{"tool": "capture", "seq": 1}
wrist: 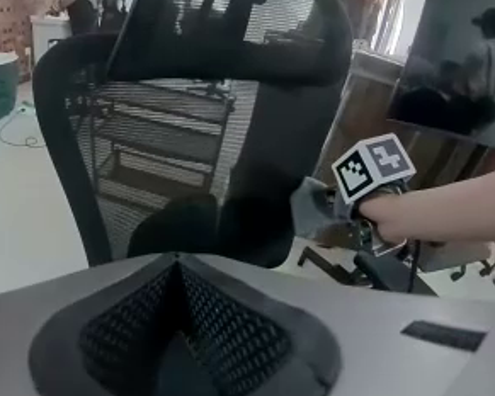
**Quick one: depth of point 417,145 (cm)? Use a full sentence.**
Seen from the camera, point 417,145 lies at a depth of 96.8 cm.

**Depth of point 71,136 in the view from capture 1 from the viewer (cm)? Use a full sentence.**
The camera sees point 71,136 in the view from capture 1 at a depth of 25.3 cm.

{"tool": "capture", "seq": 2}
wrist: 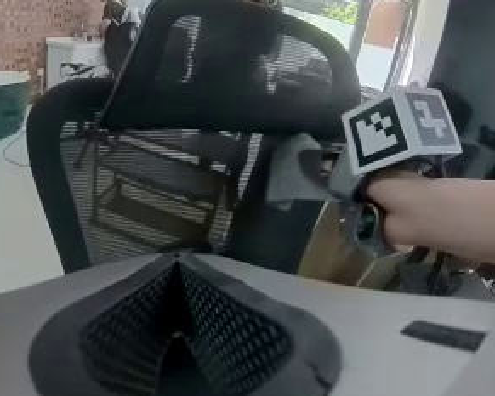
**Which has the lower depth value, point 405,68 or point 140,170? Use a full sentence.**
Of point 140,170 and point 405,68, the one nearer the lens is point 140,170.

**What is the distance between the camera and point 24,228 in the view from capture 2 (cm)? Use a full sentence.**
The camera sees point 24,228 in the view from capture 2 at a depth of 110.7 cm.

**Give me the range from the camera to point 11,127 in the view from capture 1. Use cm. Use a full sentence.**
The camera depth at point 11,127 in the view from capture 1 is 146.2 cm.

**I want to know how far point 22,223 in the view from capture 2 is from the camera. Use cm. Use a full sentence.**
The depth of point 22,223 in the view from capture 2 is 112.4 cm.

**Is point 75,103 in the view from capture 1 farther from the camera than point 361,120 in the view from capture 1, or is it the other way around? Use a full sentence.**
Between point 75,103 in the view from capture 1 and point 361,120 in the view from capture 1, the object deeper in the scene is point 361,120 in the view from capture 1.

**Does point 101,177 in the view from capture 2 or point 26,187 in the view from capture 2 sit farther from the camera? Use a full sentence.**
From the camera's viewpoint, the farther of point 101,177 in the view from capture 2 and point 26,187 in the view from capture 2 is point 26,187 in the view from capture 2.

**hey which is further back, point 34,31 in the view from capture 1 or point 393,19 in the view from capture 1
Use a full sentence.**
Between point 34,31 in the view from capture 1 and point 393,19 in the view from capture 1, the one lying at greater depth is point 393,19 in the view from capture 1.

